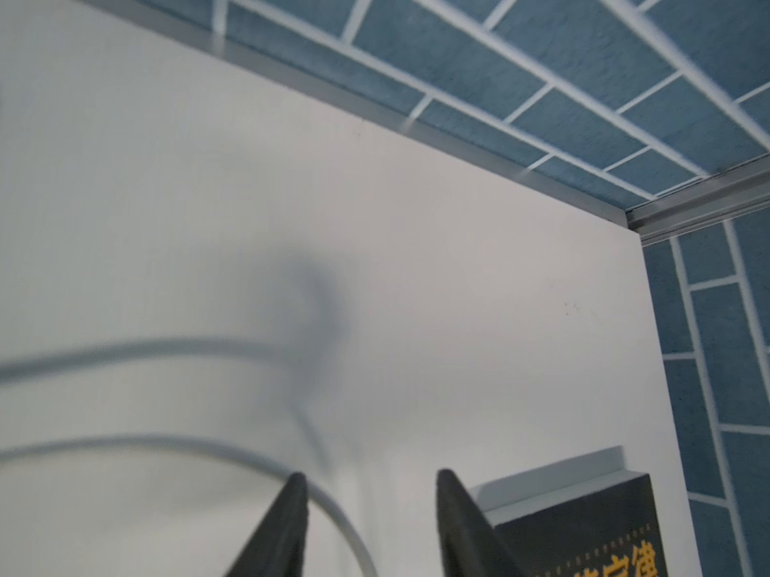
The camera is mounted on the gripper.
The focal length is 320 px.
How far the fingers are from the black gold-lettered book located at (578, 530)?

Around 17.8 cm

